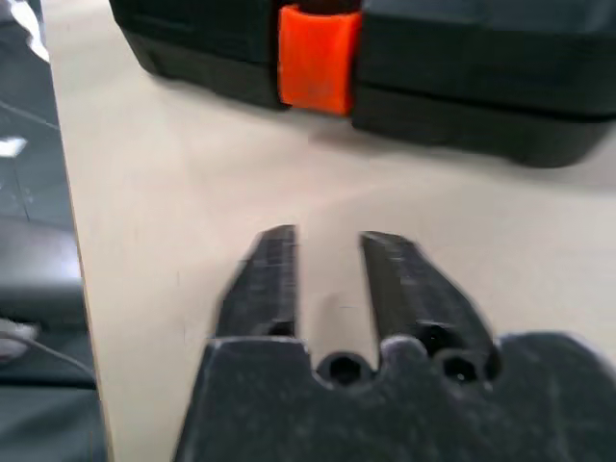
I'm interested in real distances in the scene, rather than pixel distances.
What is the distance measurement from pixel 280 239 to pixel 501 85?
96mm

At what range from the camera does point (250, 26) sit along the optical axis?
0.154 metres

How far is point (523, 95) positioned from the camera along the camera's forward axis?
0.130 m

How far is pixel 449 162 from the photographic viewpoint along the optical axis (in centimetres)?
16.8

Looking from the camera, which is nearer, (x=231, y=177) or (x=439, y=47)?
(x=439, y=47)

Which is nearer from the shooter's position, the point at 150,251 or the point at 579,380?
the point at 579,380

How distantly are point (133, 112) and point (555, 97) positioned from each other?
0.193 m

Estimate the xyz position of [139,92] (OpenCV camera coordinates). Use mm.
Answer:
(-93, -77, 212)

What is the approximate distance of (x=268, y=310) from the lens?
0.070 metres

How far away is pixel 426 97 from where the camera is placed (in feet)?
0.469

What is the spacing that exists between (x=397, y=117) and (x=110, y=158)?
134mm

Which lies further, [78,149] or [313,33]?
[78,149]

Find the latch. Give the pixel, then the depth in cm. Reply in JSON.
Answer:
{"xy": [318, 59], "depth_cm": 14.9}

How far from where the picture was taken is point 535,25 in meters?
0.117

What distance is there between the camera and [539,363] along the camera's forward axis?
0.056 meters

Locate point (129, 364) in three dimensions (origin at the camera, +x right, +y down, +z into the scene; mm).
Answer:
(-56, 43, 120)

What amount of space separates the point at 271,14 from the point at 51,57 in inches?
6.89

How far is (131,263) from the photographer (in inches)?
5.65
